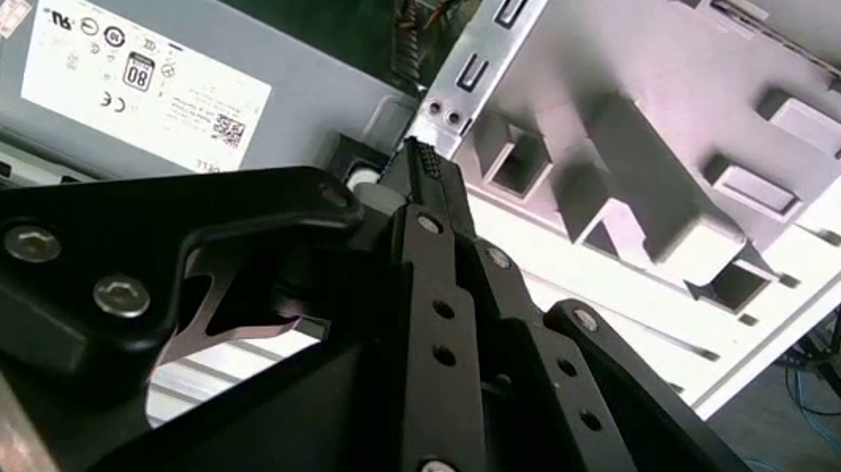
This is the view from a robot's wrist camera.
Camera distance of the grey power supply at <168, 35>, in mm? 201 millimetres
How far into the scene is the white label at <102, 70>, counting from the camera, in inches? 8 inches
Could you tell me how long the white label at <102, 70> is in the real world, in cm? 8 centimetres
